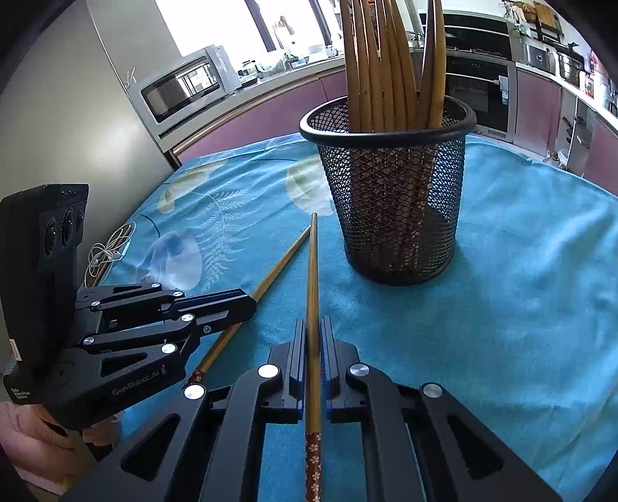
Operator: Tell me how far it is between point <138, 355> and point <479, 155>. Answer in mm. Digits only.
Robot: 327
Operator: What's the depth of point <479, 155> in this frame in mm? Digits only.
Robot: 189
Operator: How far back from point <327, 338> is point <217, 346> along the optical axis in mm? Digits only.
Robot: 47
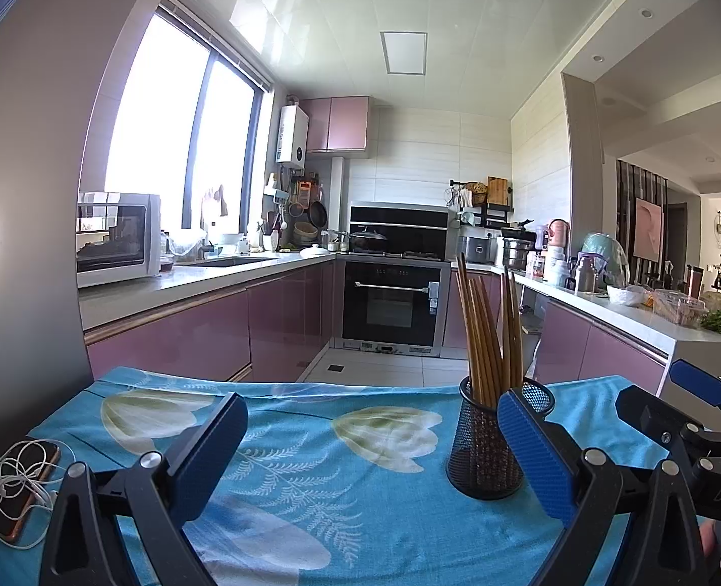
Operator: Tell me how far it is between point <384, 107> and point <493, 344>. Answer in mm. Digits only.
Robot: 3110
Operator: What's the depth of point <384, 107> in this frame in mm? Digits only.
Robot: 2732
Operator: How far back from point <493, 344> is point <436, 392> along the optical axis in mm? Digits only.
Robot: 127
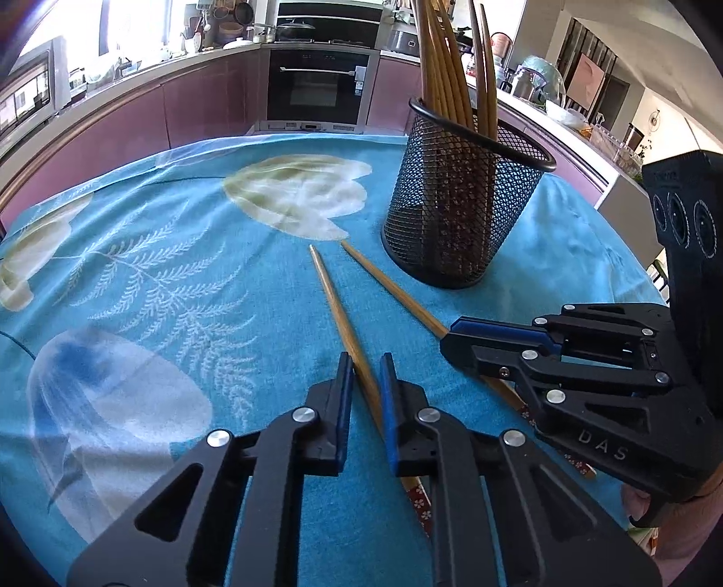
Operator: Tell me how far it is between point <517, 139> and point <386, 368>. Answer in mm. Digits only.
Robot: 167
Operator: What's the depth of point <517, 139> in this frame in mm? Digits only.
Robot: 146
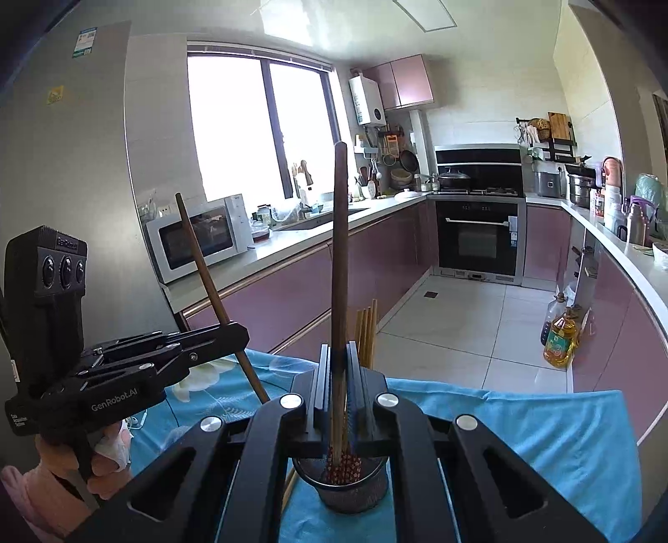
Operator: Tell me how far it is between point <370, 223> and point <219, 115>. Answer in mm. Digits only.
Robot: 1215
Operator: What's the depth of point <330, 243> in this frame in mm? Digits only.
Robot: 1204
